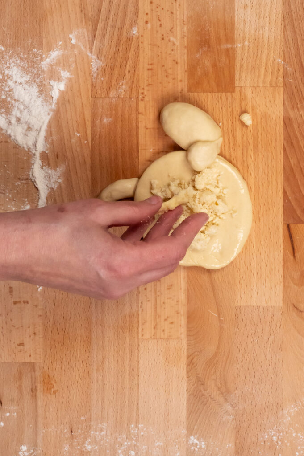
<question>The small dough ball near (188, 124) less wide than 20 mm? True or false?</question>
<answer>false</answer>
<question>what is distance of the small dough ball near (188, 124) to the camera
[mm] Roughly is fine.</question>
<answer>around 452 mm</answer>
